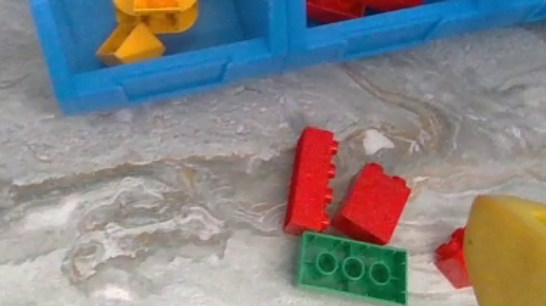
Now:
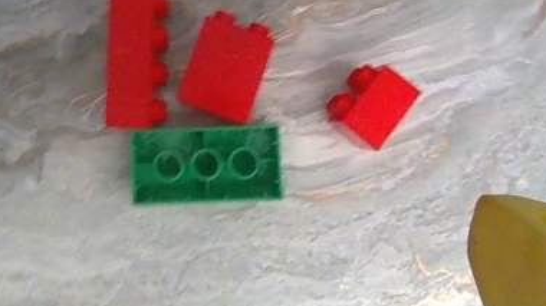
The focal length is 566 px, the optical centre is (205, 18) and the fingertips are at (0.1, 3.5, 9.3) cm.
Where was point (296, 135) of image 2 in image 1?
[411, 268]
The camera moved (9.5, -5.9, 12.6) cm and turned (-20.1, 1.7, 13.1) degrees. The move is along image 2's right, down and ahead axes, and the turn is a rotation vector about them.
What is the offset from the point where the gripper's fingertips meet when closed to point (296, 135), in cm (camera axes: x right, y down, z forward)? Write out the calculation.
Match in image 1: (411, 268)
Lens distortion: small
Without the rotation = (411, 268) rotated by (20.1, -1.7, -13.1) degrees = (404, 9)
Disparity in y = 9 - 135 = -126 px
Pixels from centre = 9 - 18 = -9 px
Depth = (focal length · move down - pixels from centre · move ahead) / disparity = (566 · (-5.9) - (-9) · 12.6) / (-126) = (-3339.4 - (-113.4)) / (-126) = -3226 / (-126) = 25.6 cm
Right of the camera = (x - centre x) · depth / focal length = (296 - 205) · 25.6 / 566 = 4.1 cm
Down from the camera = (y - centre y) · depth / focal length = (135 - 18) · 25.6 / 566 = 5.3 cm
From the fingertips = (right, down, depth) - fingertips = (4.1, 5.3, 25.6) - (0.1, 3.5, 9.3) = (4.0, 1.8, 16.3) cm
Would the fingertips close on that exact spot? no
